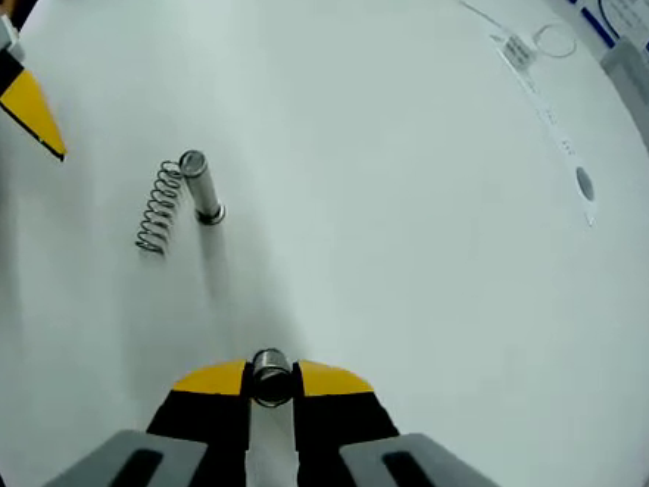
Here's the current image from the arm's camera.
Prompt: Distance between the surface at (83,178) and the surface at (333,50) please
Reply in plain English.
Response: The vector from the surface at (83,178) to the surface at (333,50) has a length of 0.212 m.

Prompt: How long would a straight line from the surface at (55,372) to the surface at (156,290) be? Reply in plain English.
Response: The straight-line distance between the surface at (55,372) and the surface at (156,290) is 0.088 m.

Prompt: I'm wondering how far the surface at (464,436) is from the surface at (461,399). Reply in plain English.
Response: In the real scene, the surface at (461,399) and the surface at (464,436) are separated by 0.029 m, point to point.

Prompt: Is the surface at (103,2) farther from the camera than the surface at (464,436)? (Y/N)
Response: Y.

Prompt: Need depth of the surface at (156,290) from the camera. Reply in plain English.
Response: Relative to the camera, the surface at (156,290) sits at a depth of 0.146 m.

